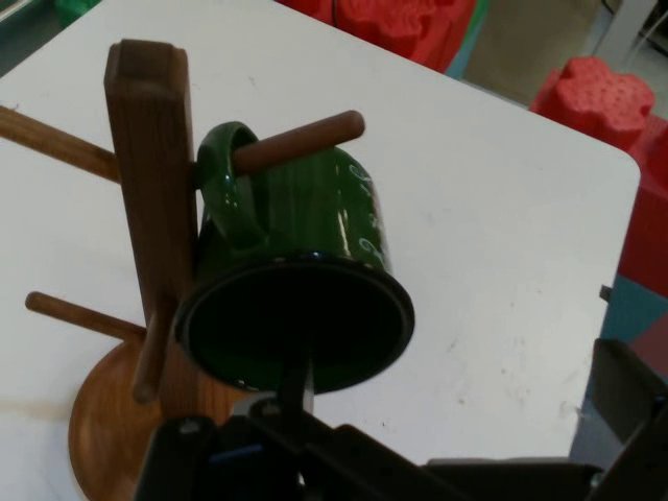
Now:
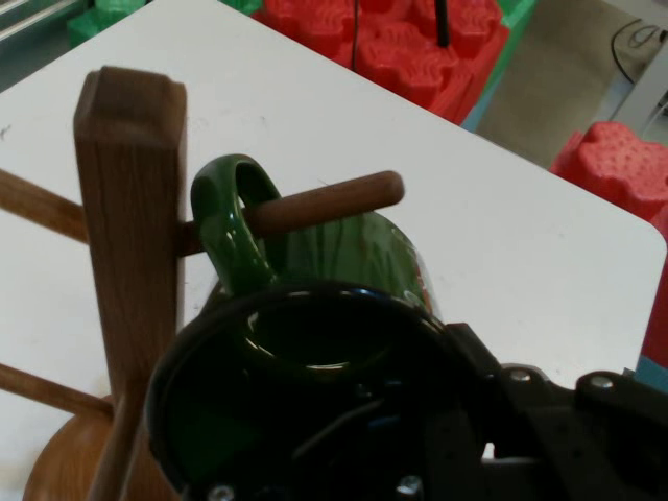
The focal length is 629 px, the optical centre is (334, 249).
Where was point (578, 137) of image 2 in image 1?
[556, 74]
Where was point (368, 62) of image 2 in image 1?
[349, 16]
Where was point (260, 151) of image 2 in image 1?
[252, 110]
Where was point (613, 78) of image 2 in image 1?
[597, 13]
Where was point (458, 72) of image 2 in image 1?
[437, 19]
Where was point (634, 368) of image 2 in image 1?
[611, 285]
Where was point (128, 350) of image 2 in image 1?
[156, 272]
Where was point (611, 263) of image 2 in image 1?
[585, 190]
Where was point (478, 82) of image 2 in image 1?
[459, 28]
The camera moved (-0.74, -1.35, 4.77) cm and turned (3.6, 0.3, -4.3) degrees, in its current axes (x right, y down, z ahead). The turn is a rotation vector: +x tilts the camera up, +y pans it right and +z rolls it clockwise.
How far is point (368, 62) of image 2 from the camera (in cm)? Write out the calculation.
In image 1: (349, 16)
Lens distortion: small
With the camera's turn undone = (349, 16) rotated by (-3.6, -0.3, 4.3) degrees = (361, 62)
Shift in x = 361 - 368 = -7 px, too small to triangulate
Estimated depth ≈ 81.9 cm
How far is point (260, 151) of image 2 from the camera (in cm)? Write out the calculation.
In image 1: (252, 110)
Lens distortion: small
With the camera's turn undone = (252, 110) rotated by (-3.6, -0.3, 4.3) degrees = (259, 145)
Shift in y = 145 - 151 = -6 px, too small to triangulate
Estimated depth ≈ 60.2 cm
